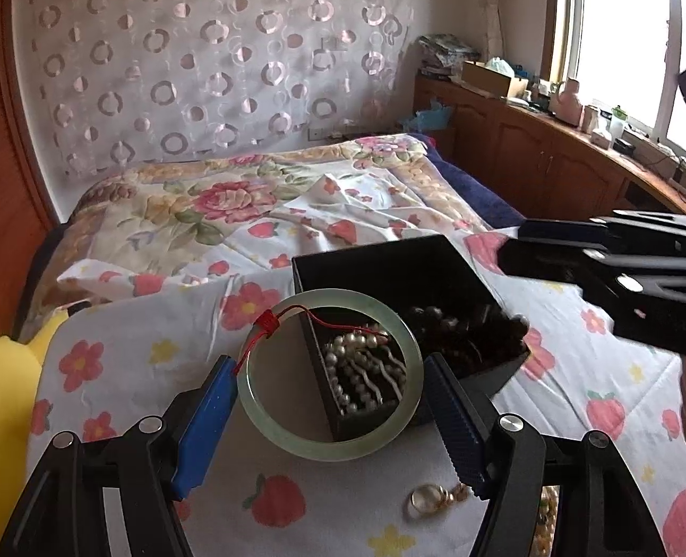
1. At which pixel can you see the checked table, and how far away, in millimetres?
I don't see the checked table anywhere in the frame.
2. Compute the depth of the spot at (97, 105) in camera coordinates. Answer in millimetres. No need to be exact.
approx. 1246 millimetres
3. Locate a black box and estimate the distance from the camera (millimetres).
(369, 254), 249 millimetres
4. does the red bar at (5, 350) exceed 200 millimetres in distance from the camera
I can't see the red bar here.
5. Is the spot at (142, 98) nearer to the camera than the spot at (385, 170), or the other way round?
the spot at (385, 170)
